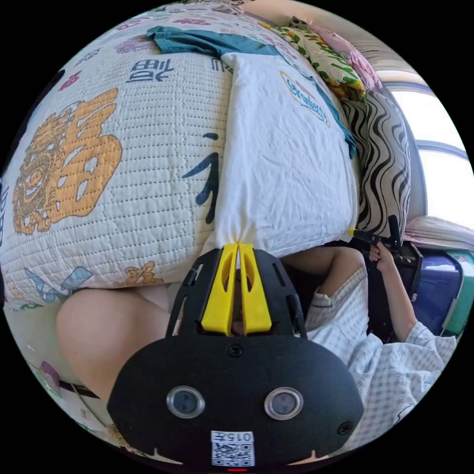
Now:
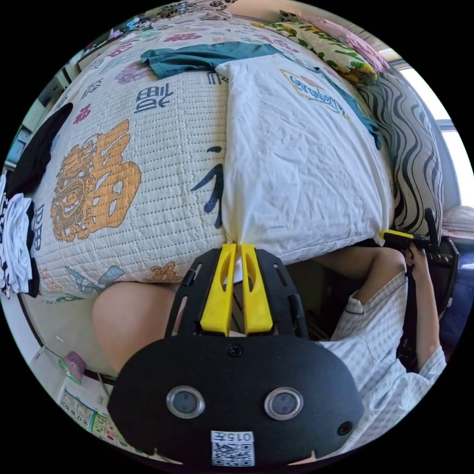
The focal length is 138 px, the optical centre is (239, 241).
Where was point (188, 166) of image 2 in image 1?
[181, 148]
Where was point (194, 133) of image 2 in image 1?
[191, 114]
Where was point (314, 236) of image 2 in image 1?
[292, 236]
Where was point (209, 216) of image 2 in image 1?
[200, 209]
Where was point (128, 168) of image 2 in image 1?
[106, 142]
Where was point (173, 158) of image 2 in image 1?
[164, 137]
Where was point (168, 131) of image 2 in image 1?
[162, 107]
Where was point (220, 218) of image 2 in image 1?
[213, 213]
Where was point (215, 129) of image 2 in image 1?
[214, 115]
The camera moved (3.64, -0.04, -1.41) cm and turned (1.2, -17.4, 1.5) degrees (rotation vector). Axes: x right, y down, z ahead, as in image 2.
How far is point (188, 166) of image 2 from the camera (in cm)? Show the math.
In image 1: (181, 148)
Lens distortion: too large to triangulate
Estimated depth ≈ 14.4 cm
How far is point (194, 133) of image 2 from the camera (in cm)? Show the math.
In image 1: (191, 114)
Lens distortion: too large to triangulate
Estimated depth ≈ 14.2 cm
